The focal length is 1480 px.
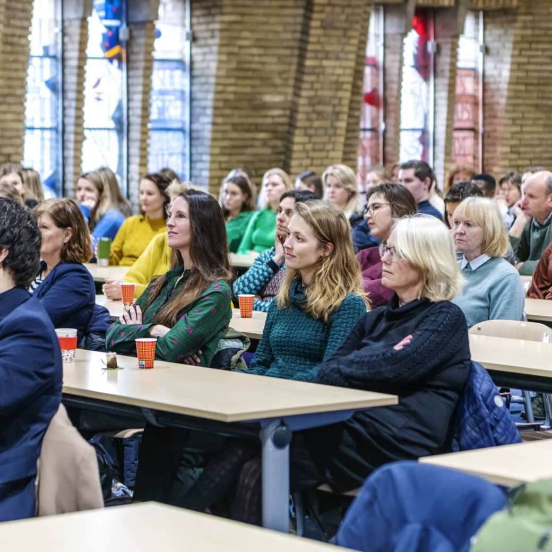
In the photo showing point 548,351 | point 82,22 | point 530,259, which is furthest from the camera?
point 82,22

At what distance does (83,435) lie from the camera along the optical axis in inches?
228

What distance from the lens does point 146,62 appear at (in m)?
16.3

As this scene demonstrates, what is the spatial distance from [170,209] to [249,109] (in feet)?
35.3

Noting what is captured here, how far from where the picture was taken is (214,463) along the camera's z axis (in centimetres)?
510

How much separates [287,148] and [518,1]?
17.1 ft

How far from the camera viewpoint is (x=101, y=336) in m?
6.87

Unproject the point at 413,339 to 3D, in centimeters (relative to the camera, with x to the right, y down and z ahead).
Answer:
(46, 21, 501)

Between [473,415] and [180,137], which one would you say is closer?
[473,415]

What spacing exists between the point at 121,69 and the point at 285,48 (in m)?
1.91

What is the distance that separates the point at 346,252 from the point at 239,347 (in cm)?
66

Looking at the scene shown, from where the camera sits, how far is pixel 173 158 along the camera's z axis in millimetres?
17449

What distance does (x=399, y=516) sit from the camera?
2.81 meters

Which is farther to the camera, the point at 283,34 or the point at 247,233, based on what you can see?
the point at 283,34

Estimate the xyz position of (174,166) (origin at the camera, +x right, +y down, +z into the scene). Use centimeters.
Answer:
(-120, -129, 1745)

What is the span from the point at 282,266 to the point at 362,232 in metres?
2.08

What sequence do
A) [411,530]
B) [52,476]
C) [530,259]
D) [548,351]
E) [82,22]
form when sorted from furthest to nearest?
[82,22]
[530,259]
[548,351]
[52,476]
[411,530]

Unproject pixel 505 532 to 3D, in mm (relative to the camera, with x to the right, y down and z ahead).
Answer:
(383, 428, 2471)

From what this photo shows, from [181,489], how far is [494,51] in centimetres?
1702

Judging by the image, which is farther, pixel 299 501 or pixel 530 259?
pixel 530 259

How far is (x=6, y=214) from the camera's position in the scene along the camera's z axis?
14.5 feet

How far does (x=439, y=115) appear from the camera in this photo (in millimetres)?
20770

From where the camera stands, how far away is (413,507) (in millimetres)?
2787
